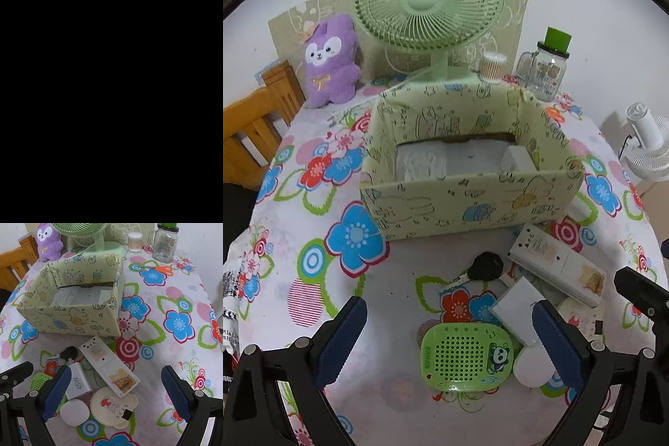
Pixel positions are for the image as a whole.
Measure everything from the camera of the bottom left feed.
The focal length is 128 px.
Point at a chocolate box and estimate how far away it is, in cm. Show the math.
Position in the image: (109, 367)
Edges: (99, 374), (118, 357)
Span in the image = sqrt((118 - 99)**2 + (374 - 357)**2) = 25 px
Real span ~ 4.4 cm
Distance from the camera = focal length * real span / span in the image = 128 * 4.4 / 25 = 22.5 cm
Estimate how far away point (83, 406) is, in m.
0.18
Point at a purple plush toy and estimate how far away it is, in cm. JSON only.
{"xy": [48, 243], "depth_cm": 36.9}
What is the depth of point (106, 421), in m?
0.18
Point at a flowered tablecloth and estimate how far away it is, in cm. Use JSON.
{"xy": [169, 307], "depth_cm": 28.7}
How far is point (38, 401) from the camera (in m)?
0.06
